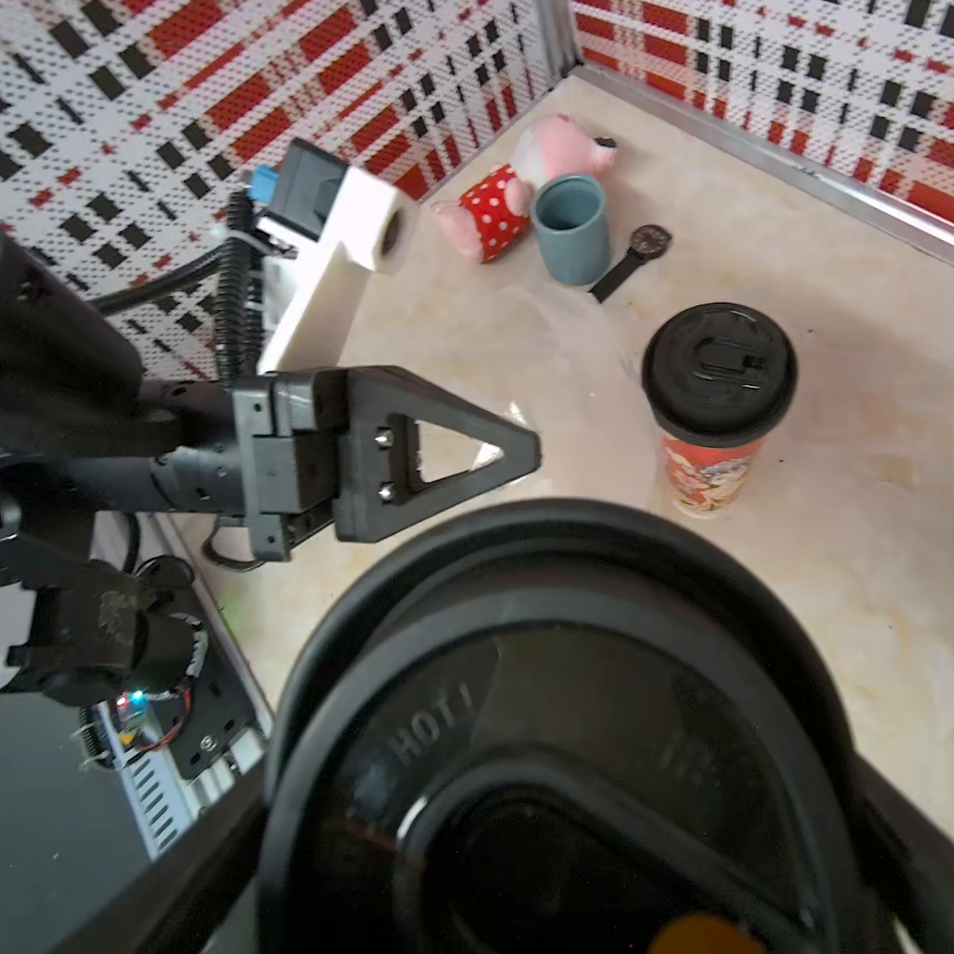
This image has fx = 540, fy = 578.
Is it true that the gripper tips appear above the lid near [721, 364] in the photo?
No.
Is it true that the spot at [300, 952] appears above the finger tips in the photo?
No.
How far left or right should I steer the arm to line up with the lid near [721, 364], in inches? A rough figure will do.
I'd say 4 inches right.
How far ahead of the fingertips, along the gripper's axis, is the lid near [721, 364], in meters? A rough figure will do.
Approx. 0.23 meters.
